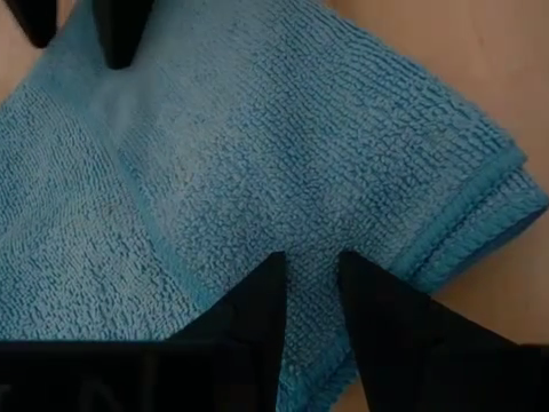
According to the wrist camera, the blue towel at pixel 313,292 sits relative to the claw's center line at 3 millimetres down.
